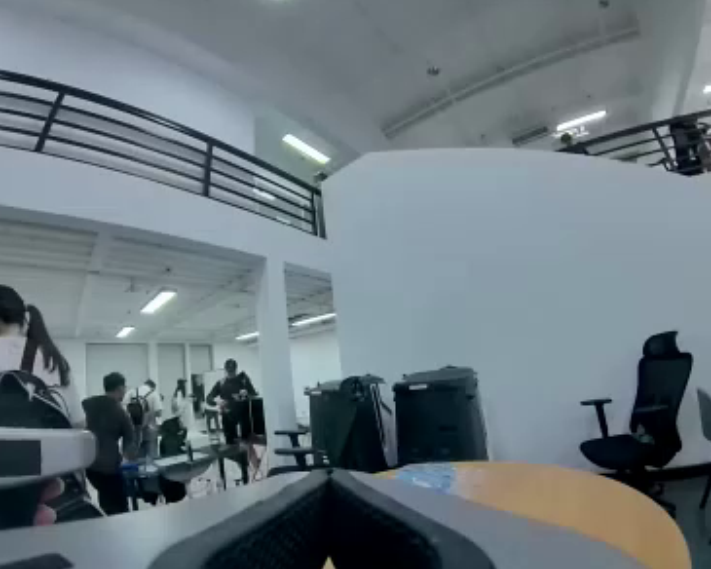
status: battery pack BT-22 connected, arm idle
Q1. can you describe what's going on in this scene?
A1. it's a big indoor space with white walls, ceiling lights and an upper level with railings. some people are standing around tables on the left, and there are two large dark bins or cases and an office chair by the wall. part of a dark gripper shows at the bottom, in front of a rounded table.

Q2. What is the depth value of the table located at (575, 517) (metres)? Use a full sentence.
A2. The distance between the camera and the table located at (575, 517) comes out to 0.45 m.

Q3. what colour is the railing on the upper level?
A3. black

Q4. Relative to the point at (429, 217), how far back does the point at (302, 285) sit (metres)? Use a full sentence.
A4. The distance from the camera to the point at (302, 285) exceeds that to the point at (429, 217) by 1.58 m.

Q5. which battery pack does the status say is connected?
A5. the connected battery pack is BT-22.

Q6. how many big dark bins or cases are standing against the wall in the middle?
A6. two

